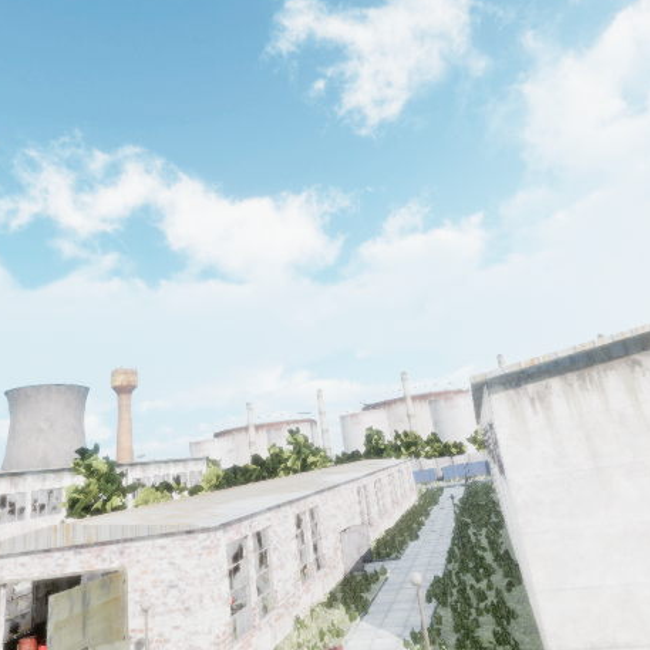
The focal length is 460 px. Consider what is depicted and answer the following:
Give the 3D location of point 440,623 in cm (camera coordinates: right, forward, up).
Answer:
(439, 1701, -1127)

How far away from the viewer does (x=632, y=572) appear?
10.7 m

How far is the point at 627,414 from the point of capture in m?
11.5

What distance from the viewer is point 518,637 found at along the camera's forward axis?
48.7 ft

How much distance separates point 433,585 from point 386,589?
287 centimetres

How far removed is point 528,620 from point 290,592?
31.6 ft

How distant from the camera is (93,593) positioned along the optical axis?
15.1 meters

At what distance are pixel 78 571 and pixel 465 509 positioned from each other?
32.4 m

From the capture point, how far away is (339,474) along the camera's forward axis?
120 feet

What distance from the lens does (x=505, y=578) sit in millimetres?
21078

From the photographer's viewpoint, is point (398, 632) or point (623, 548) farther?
point (398, 632)

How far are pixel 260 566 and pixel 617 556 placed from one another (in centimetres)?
2041

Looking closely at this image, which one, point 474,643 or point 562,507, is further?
point 474,643

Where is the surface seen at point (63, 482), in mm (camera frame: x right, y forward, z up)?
(-27583, 50093, -16845)

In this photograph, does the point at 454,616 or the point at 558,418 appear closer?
the point at 558,418

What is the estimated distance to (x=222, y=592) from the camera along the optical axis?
50.5 ft

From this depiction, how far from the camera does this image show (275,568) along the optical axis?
1909cm

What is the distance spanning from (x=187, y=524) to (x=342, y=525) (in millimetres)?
14645

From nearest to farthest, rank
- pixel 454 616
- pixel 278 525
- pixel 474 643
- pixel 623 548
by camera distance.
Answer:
pixel 623 548
pixel 474 643
pixel 454 616
pixel 278 525

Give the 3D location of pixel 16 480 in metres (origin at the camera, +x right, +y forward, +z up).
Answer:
(-29.36, 45.42, -14.92)

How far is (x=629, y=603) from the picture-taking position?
418 inches

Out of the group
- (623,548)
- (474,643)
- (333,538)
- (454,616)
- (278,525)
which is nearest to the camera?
(623,548)

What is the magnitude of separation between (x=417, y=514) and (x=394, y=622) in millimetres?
26862
